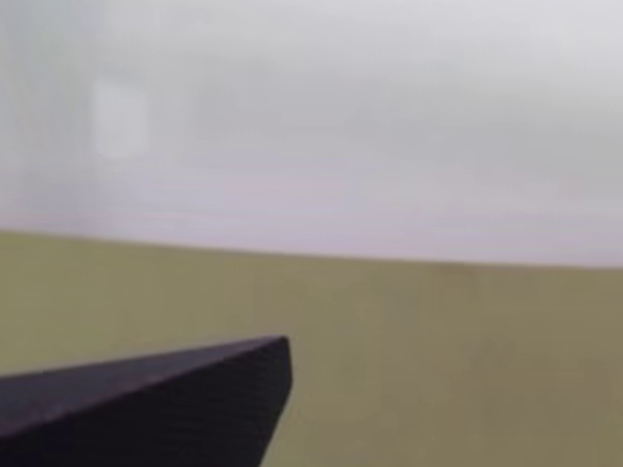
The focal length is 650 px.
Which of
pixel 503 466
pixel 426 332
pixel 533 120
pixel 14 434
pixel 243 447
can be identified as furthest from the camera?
pixel 533 120

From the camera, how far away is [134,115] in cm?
57.3

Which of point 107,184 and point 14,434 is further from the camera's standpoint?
point 107,184

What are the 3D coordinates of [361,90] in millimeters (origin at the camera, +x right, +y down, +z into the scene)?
(42, -127, 568)

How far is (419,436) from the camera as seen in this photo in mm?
486

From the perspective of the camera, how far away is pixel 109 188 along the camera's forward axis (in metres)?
0.654

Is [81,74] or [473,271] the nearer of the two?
[81,74]

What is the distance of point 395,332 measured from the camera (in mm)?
536

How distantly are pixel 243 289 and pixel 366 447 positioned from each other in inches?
6.26

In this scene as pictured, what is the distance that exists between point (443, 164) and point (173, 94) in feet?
0.936

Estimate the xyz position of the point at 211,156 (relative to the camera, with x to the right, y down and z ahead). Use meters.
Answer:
(-0.100, -0.073, 0.628)

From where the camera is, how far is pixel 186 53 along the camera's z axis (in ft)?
1.704

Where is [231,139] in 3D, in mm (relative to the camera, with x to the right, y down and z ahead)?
(-77, -87, 609)

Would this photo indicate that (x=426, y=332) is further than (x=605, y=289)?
No

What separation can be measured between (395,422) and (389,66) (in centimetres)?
29.8

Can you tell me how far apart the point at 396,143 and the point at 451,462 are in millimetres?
310

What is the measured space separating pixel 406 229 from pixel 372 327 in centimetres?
24.3

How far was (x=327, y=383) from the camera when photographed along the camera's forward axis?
0.498 meters

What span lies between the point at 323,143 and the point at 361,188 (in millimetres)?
85

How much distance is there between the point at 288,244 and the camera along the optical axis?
2.491 feet

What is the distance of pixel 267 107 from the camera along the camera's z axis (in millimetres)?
578

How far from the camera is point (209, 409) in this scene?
8.7cm

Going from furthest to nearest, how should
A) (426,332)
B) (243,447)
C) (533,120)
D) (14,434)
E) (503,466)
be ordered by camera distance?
(533,120) > (426,332) > (503,466) > (243,447) > (14,434)
